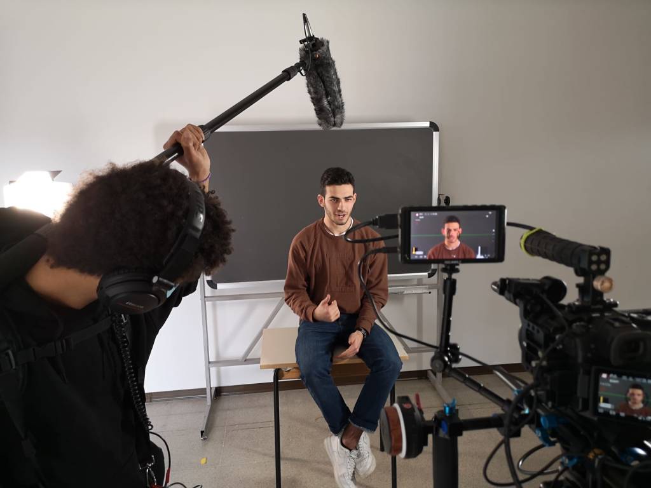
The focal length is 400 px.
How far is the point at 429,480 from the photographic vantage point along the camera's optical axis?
6.08 feet

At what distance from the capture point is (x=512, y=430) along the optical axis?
602mm

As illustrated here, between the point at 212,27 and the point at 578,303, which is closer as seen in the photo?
the point at 578,303

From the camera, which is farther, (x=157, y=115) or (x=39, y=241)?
(x=157, y=115)

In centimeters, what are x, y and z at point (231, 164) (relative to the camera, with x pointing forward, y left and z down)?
(239, 57, -48)

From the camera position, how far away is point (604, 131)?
271cm

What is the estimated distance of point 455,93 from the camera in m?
2.57

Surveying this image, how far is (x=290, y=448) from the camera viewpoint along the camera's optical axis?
2.12 m

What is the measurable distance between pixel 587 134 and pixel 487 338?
1560 millimetres

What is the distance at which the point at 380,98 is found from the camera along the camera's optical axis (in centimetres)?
251

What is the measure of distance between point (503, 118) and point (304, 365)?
2070mm

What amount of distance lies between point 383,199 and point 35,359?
2.05 metres

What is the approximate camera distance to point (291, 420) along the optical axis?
2.38 metres

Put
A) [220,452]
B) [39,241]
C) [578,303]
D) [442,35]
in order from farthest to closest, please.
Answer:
1. [442,35]
2. [220,452]
3. [39,241]
4. [578,303]

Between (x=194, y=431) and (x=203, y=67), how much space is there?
84.2 inches

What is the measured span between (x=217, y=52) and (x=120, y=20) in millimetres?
556

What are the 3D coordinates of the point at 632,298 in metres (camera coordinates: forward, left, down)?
(2.89, -2.23, 0.40)

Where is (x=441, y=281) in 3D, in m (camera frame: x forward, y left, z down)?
(2.62, -0.76, 0.25)

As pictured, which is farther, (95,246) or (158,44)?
(158,44)

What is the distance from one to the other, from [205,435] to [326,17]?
8.32ft

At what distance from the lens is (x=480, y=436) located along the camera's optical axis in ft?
7.07

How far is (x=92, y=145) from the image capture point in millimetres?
2355

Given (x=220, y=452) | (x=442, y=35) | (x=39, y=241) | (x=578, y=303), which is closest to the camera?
(x=578, y=303)
